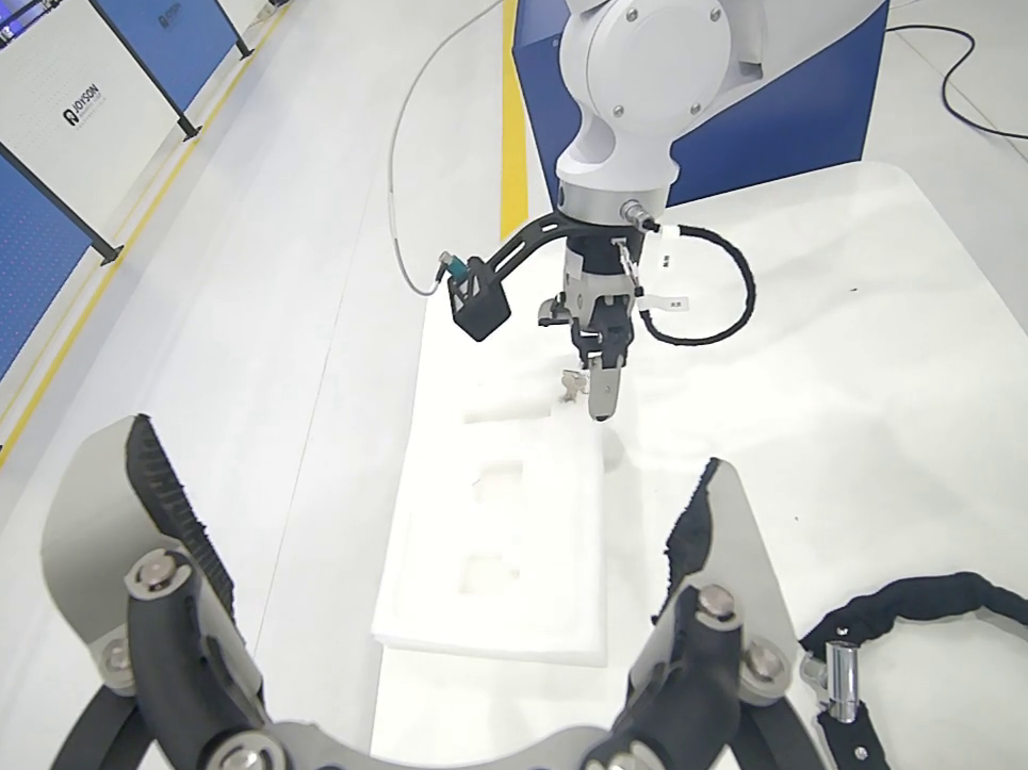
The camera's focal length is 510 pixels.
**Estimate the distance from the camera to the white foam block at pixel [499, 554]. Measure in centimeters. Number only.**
46.4

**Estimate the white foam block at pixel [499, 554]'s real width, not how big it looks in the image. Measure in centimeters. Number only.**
19.4

